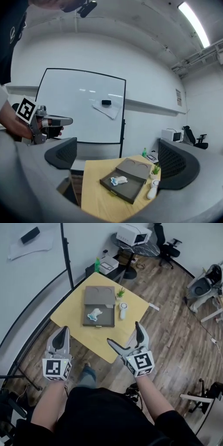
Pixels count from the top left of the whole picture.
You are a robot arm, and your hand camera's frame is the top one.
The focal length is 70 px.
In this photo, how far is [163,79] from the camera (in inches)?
57.20

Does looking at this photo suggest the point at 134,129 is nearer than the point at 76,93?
No

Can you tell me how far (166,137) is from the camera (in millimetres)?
1029

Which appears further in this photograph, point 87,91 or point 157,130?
point 157,130

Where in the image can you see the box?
[131,192]

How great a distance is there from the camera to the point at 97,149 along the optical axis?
104.8 centimetres

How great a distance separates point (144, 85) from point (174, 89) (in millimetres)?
1428

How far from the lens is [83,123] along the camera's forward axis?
29.12 inches

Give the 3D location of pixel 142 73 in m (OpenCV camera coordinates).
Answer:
(0.695, -0.866, 1.260)

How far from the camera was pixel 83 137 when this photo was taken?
0.728 metres

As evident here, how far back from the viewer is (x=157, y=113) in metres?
1.446

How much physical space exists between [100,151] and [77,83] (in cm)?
112.8

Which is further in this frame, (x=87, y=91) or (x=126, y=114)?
(x=126, y=114)

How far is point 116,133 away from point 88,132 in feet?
1.128

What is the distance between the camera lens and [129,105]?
1256 mm

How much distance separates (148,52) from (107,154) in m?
2.941

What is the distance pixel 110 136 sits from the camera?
79.9cm

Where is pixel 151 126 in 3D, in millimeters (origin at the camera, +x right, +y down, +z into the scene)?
(935, 369, 1355)
